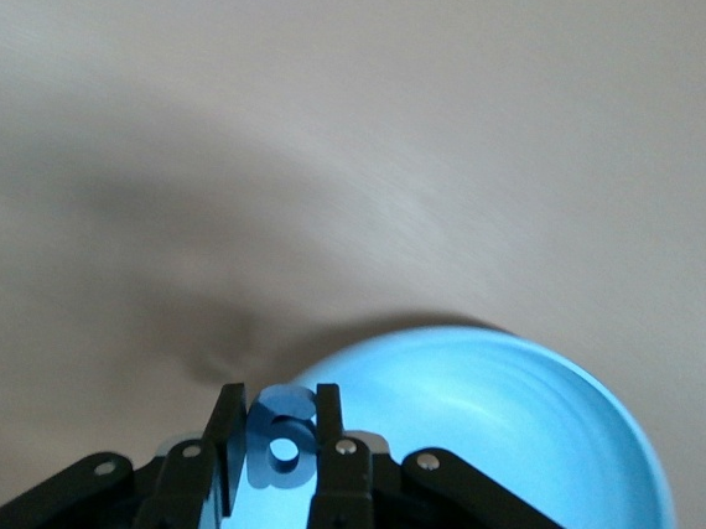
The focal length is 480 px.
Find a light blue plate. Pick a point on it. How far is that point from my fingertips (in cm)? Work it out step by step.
Where the fingertips would meet: pixel (280, 408), depth: about 16.4 cm
Light blue plate: pixel (492, 398), depth: about 21.7 cm
Forward = object depth - fingertip depth = 21.7 - 16.4 = 5.3 cm
Right of the fingertips: about 9.3 cm
Down from the fingertips: about 1.5 cm
Distance = sqrt(forward^2 + right^2 + down^2) = sqrt(5.3^2 + 9.3^2 + 1.5^2) = 10.8 cm
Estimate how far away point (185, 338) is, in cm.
21.6
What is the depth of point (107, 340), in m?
0.21
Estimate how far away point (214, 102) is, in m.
0.21
